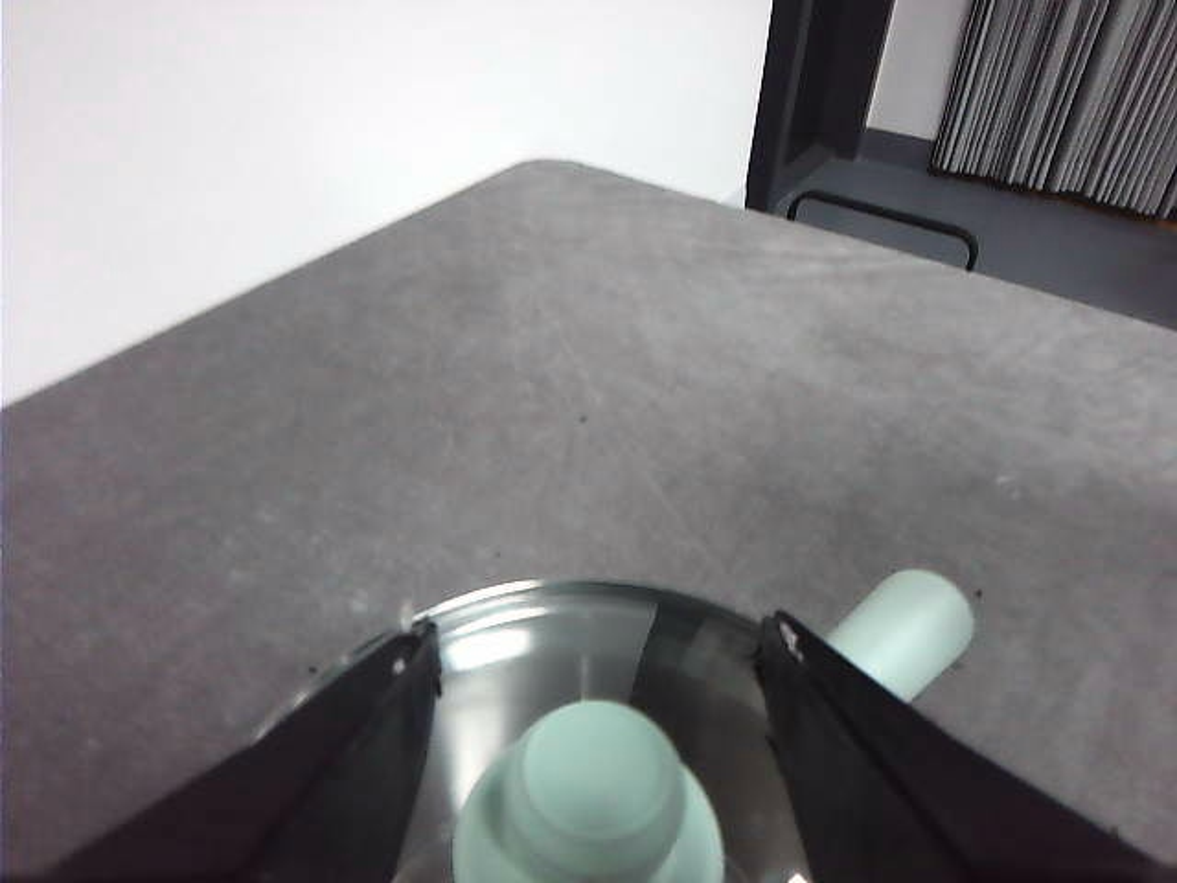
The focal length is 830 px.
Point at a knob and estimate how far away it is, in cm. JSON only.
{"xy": [589, 801], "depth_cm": 14.1}
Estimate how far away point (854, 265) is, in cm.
71.5
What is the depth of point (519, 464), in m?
0.491
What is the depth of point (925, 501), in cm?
48.7
